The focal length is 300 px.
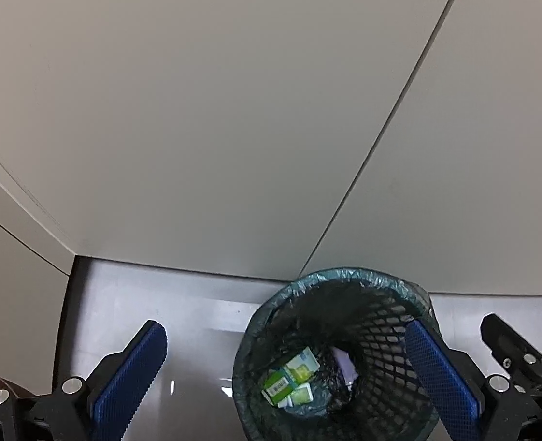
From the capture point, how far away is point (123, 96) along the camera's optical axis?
17.4cm

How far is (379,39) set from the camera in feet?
0.422

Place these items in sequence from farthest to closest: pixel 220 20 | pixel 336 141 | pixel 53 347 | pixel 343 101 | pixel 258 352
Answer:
pixel 53 347 → pixel 258 352 → pixel 336 141 → pixel 343 101 → pixel 220 20

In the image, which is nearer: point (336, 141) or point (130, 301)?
point (336, 141)

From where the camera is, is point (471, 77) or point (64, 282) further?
point (64, 282)

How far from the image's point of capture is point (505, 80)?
0.125 m

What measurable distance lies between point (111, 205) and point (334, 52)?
28.5 centimetres

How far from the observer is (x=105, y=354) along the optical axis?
500 mm

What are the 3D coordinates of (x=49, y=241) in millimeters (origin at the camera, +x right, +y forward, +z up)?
(-375, 398, -26)

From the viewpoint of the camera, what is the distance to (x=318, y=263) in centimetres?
41.9

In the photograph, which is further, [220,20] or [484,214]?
[484,214]

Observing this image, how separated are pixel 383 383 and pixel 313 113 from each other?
441mm

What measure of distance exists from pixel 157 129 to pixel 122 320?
484mm

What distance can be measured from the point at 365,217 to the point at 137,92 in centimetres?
23.7

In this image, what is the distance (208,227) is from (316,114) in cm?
20.5

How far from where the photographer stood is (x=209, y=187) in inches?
10.64

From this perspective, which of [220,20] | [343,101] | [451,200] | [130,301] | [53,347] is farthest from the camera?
[130,301]

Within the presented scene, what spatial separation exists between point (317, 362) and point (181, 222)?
0.358 metres

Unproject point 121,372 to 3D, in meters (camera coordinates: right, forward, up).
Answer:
(-0.046, 0.073, -0.044)

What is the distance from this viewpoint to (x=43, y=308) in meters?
0.374

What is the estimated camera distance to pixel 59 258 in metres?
0.429

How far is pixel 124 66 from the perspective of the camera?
152 millimetres

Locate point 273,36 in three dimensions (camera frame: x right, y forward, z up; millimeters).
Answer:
(0, 136, 98)
